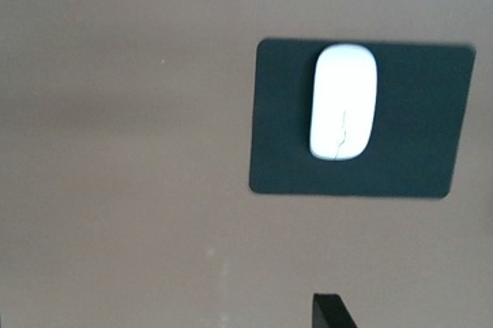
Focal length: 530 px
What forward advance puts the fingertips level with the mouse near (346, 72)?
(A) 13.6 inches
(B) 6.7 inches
A
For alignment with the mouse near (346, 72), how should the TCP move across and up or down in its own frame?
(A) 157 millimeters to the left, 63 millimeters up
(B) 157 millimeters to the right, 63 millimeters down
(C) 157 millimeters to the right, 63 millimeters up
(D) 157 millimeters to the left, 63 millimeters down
C
